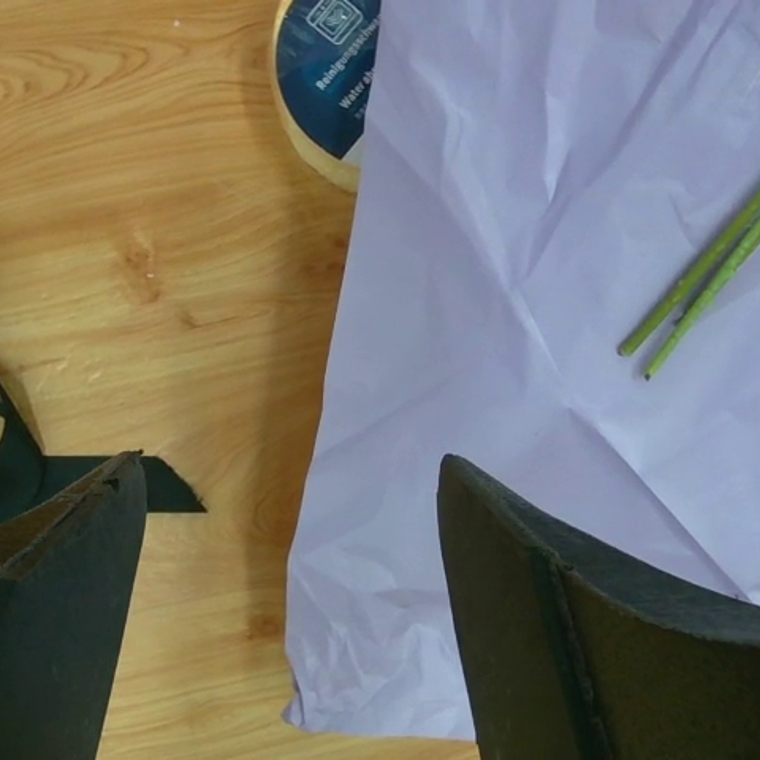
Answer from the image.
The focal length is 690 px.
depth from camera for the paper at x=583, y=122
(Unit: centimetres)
30.7
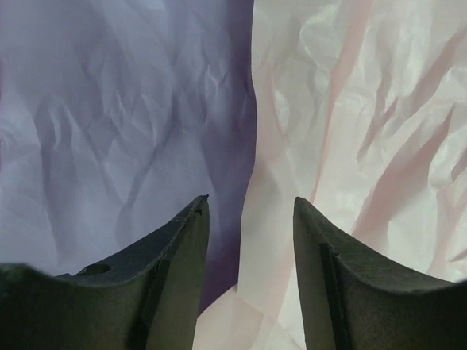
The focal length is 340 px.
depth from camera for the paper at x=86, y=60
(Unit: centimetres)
14.4
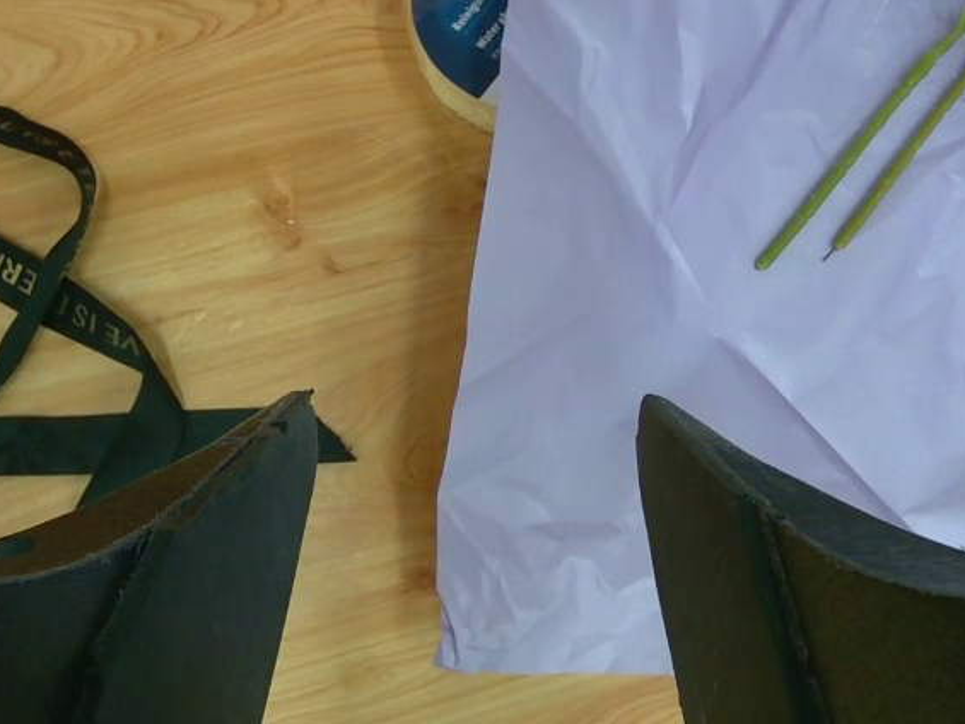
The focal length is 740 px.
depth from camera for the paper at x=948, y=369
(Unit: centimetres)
35.5
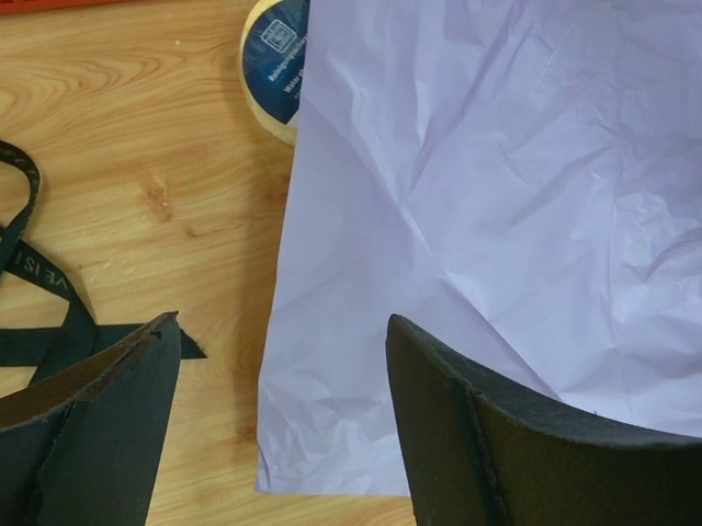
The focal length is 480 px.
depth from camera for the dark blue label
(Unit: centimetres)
30.5
